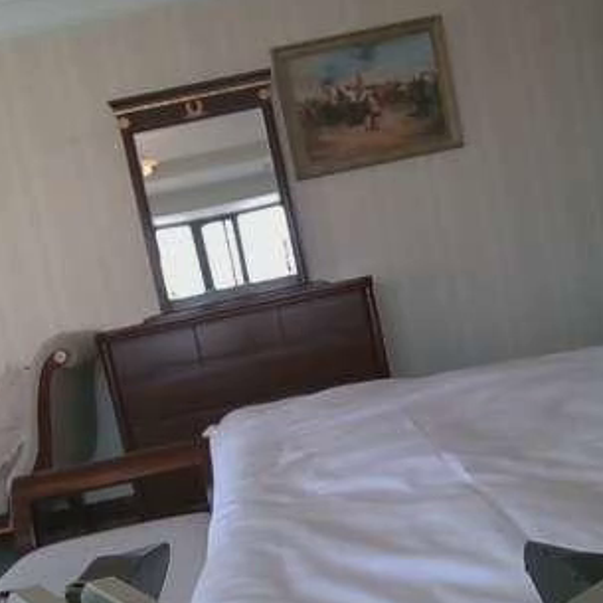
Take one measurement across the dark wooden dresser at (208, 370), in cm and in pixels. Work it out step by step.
True span ≈ 112.9 cm
Edge pixels: (112, 391), (380, 334)
Span in the image = √((380 − 112)² + (391 − 334)²) = 274 px
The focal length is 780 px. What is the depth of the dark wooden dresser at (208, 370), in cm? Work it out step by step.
Depth = focal length × true span ÷ span in the image = 780 × 112.9 ÷ 274 = 321.4 cm
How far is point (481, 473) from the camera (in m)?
0.846
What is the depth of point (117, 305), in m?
3.643
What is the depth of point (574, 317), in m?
3.781
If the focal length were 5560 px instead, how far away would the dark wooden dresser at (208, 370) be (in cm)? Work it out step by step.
Depth = focal length × true span ÷ span in the image = 5560 × 112.9 ÷ 274 = 2291.0 cm
